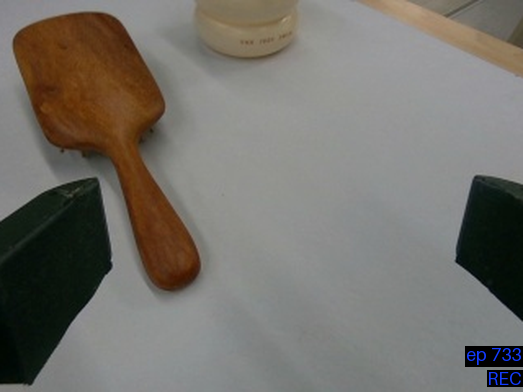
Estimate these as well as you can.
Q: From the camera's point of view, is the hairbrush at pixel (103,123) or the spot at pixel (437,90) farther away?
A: spot at pixel (437,90)
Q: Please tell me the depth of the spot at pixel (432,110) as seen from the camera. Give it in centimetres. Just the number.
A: 30.4
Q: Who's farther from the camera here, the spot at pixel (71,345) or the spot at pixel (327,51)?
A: spot at pixel (327,51)
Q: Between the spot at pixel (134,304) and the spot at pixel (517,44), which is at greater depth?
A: spot at pixel (517,44)
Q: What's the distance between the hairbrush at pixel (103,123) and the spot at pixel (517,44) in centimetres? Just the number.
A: 162.6
